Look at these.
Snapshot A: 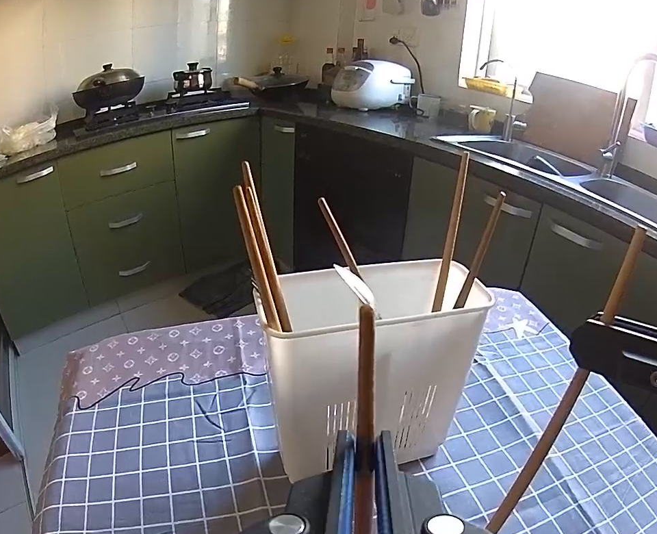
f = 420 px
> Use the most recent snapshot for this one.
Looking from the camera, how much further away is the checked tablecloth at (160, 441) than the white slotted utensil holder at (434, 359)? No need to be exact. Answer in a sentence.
Behind the white slotted utensil holder at (434, 359), at a greater camera distance, sits the checked tablecloth at (160, 441), by 78 millimetres.
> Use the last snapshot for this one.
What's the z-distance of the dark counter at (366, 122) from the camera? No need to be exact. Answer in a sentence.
Measured from the camera, the dark counter at (366, 122) is 1350 millimetres away.
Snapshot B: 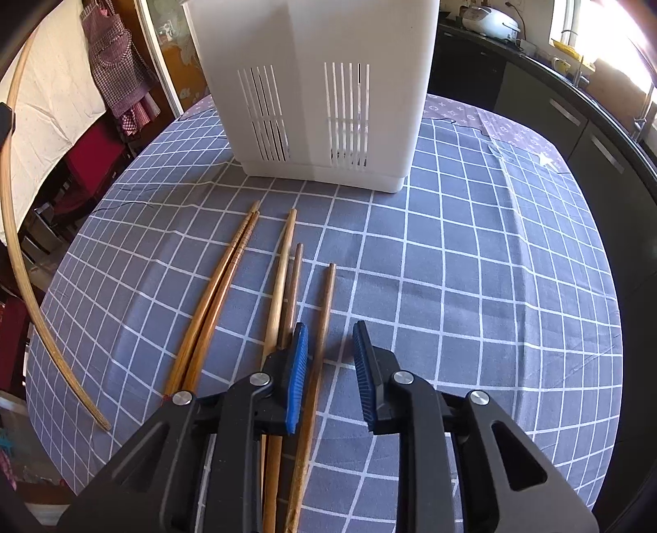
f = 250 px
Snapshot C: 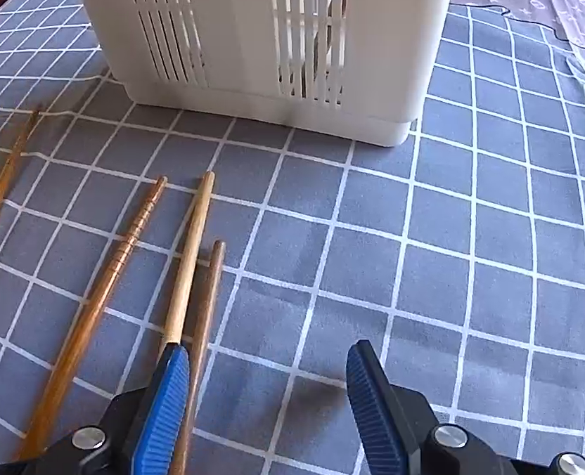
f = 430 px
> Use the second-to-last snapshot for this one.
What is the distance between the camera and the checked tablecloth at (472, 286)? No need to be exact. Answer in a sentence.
The checked tablecloth at (472, 286) has a depth from the camera of 138 millimetres.
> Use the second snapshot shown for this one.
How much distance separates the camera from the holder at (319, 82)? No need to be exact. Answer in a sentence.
From the lens, the holder at (319, 82) is about 110 millimetres away.
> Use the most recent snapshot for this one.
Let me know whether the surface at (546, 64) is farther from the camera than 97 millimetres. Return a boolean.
true
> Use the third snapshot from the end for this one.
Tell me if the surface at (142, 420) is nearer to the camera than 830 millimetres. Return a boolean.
true
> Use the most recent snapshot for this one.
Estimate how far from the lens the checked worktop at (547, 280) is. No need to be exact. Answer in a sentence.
Seen from the camera, the checked worktop at (547, 280) lies at a depth of 143 millimetres.
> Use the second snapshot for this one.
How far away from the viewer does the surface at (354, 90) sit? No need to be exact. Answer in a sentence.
The surface at (354, 90) appears at a camera distance of 110 millimetres.
